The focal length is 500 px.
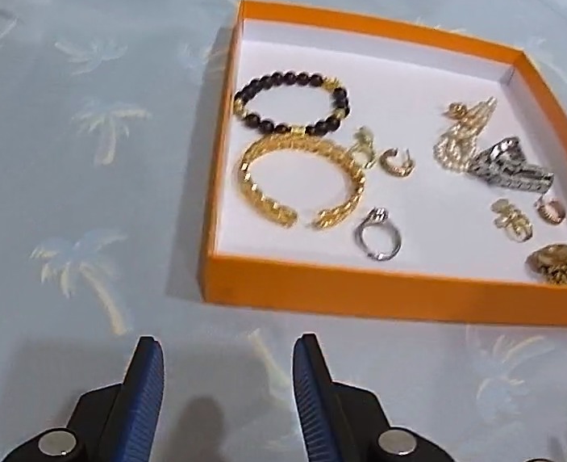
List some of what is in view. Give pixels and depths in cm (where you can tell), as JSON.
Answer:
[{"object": "silver ring", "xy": [380, 238]}, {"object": "black bead bracelet", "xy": [275, 81]}, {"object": "gold cuff bracelet", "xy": [299, 156]}, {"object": "orange tray", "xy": [420, 297], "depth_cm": 18.3}, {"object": "silver watch band", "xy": [509, 172]}, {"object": "chunky gold ring", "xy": [561, 265]}]

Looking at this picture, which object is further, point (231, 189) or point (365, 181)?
point (365, 181)

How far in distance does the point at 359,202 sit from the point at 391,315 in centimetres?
6.2

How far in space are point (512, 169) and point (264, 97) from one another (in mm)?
149

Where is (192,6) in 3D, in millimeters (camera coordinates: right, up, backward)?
(-63, 162, -327)

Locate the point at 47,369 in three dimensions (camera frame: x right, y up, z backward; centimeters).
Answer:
(-8.3, -5.0, -15.8)

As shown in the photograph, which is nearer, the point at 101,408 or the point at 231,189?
the point at 101,408

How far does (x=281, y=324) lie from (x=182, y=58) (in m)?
0.19

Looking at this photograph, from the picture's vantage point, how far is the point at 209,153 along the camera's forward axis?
0.24 m

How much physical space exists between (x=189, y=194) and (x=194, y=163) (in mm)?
22

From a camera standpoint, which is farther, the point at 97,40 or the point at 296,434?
the point at 97,40

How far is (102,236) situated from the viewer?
0.659 ft

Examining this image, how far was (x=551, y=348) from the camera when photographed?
197mm

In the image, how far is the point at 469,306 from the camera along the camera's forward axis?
0.19 meters

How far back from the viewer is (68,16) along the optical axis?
304 mm

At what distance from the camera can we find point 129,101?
264 millimetres

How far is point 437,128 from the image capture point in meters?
0.29

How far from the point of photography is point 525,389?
184 millimetres
